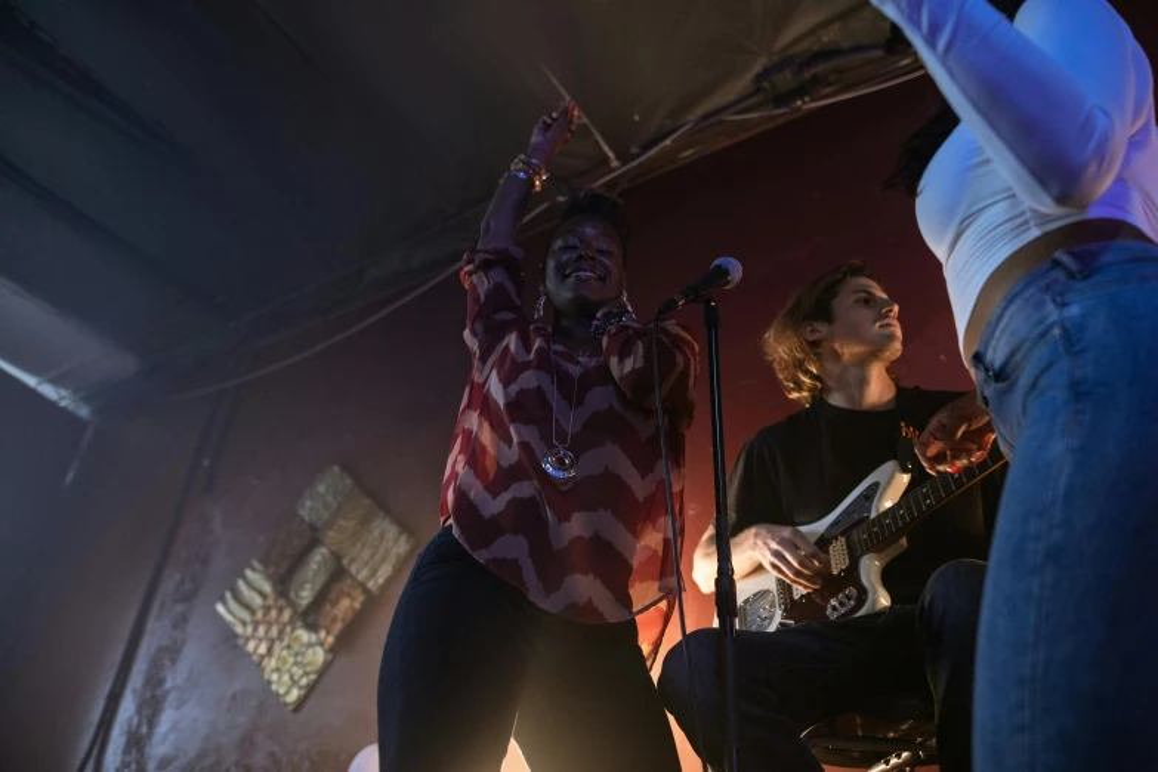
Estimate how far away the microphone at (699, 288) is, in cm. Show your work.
Edge pixels: (658, 308), (743, 271)
True span across the line of sight ≈ 15.7 cm
Span in pixels = √((743 - 658)² + (308 - 271)²) = 93 px
Focal length ≈ 840 px
Distance = focal length × true span / span in pixels = 840 × 15.7 / 93 = 141.8 cm
